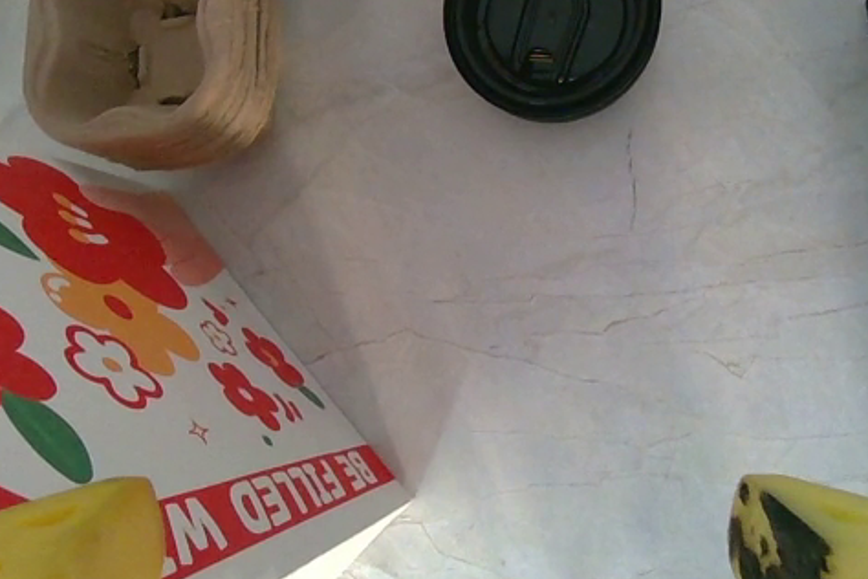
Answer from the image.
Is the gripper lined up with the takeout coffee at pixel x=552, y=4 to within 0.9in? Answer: No
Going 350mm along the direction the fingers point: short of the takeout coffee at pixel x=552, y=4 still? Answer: No
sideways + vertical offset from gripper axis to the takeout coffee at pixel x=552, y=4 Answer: Right: 1.9in, up: 1.1in
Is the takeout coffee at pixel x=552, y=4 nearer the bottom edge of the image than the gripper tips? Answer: No
